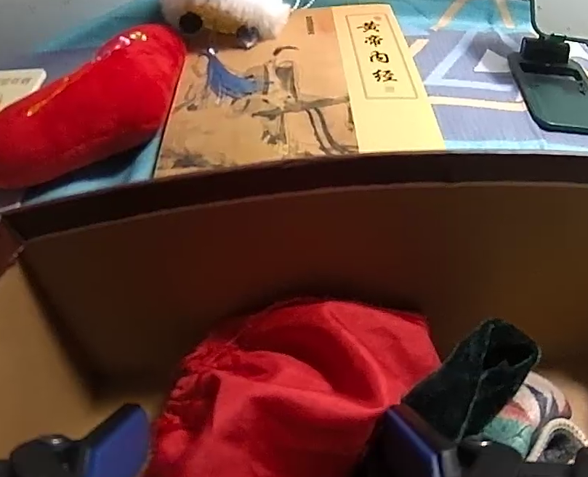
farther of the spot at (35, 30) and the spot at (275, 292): the spot at (35, 30)
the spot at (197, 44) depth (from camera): 43.1 cm
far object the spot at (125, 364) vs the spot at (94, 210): the spot at (125, 364)
